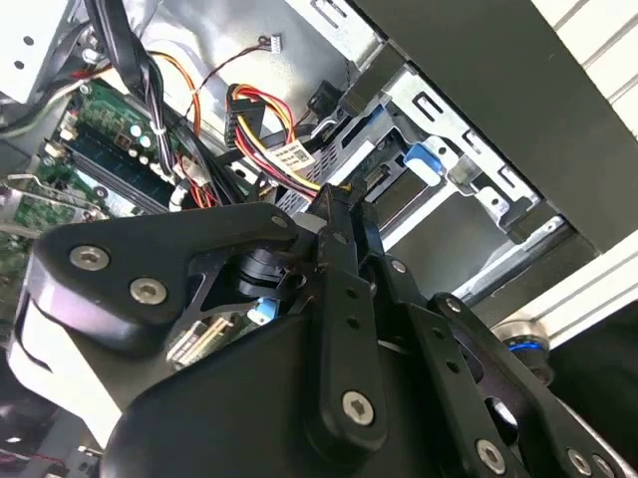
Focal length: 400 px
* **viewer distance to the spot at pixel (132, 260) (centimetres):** 7.3
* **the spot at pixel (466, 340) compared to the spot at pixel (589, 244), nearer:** spot at pixel (466, 340)
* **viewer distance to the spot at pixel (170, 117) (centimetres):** 24.6
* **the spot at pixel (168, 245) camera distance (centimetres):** 8.2
